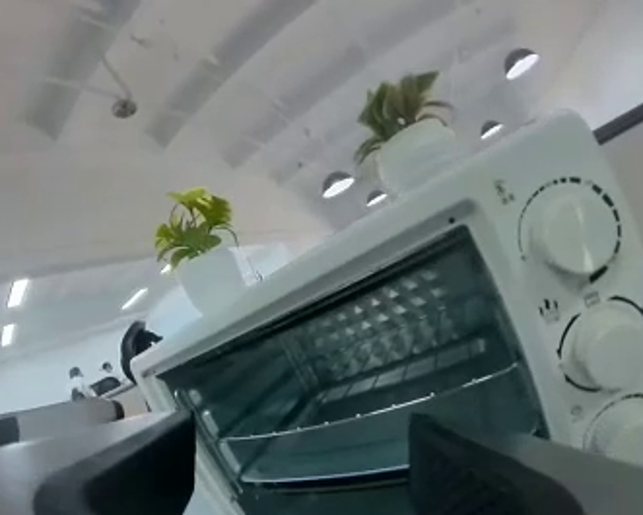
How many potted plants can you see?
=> There are two potted plants.
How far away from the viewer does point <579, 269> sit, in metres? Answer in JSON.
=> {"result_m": 0.11}
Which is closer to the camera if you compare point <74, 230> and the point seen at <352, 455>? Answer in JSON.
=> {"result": "point seen at <352, 455>"}
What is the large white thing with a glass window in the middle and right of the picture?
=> a toaster oven
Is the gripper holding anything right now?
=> No, there is nothing held between its jaws.
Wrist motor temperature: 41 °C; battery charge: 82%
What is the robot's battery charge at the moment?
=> The battery charge is 82%.
